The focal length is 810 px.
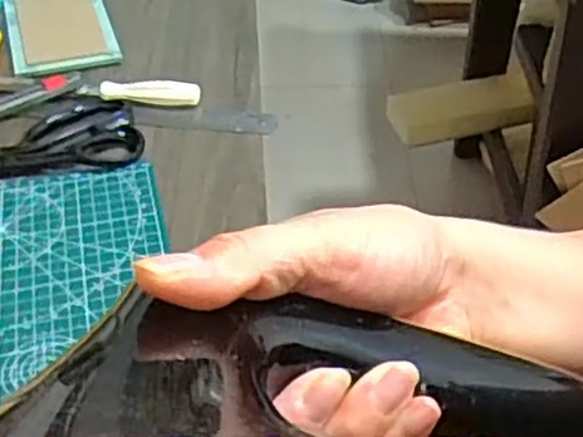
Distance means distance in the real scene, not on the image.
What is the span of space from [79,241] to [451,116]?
113.8 cm

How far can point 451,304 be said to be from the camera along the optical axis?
279 mm

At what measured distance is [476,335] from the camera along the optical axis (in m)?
0.287

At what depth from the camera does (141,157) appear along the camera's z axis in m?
0.608

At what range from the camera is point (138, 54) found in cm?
73.4

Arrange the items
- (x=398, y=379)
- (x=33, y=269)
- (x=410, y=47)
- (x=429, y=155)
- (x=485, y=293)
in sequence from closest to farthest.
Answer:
(x=398, y=379) < (x=485, y=293) < (x=33, y=269) < (x=429, y=155) < (x=410, y=47)

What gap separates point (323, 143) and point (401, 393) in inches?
62.93

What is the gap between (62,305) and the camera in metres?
0.499

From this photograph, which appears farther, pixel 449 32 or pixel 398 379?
pixel 449 32

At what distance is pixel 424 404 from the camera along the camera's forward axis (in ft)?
0.782

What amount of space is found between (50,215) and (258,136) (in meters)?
0.166

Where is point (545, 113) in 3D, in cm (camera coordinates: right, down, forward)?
(36.8, -15.2, 115.2)

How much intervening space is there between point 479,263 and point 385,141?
162.3 cm

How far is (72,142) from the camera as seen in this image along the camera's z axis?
609 millimetres

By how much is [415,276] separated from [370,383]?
3.8cm

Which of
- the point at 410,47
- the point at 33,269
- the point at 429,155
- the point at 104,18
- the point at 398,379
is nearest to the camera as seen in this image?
the point at 398,379

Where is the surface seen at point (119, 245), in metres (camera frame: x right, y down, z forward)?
(-0.111, 0.017, 0.535)

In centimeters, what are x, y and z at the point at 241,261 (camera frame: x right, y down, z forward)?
(-1.3, 1.2, 22.3)

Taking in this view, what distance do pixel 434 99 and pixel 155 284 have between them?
1428 mm

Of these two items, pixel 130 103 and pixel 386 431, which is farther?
pixel 130 103

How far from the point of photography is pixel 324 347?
25.0 cm

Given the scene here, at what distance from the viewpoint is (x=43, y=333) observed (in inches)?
19.02

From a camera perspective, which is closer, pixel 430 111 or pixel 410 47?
pixel 430 111
